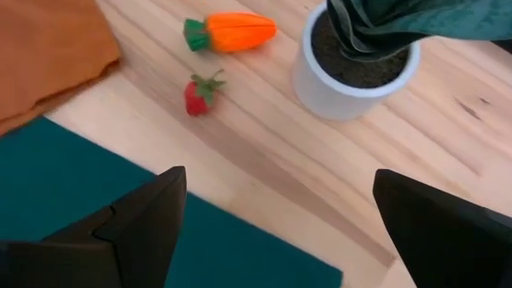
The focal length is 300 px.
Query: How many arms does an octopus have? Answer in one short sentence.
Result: An octopus has eight arms.
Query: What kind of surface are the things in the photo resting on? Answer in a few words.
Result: A light wooden surface
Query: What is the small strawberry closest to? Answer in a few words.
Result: The toy carrot
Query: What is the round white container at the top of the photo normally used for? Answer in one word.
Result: Planting
Query: Alignment to the carrot at x=231, y=32, two components please: lateral and vertical.
Result: Left by 27 millimeters, then up by 41 millimeters.
Query: How much more must the gripper move forward for its fingers to be level with the carrot at x=231, y=32?
Result: Approximately 213 millimeters.
Query: In the wrist view, how should the gripper be shifted to sit in line with the green cloth at x=37, y=183?
Result: Left by 215 millimeters, then down by 95 millimeters.
Query: What's the approach-axis offset to the green cloth at x=37, y=183 from the fingertips?
Result: Approximately 157 millimeters.
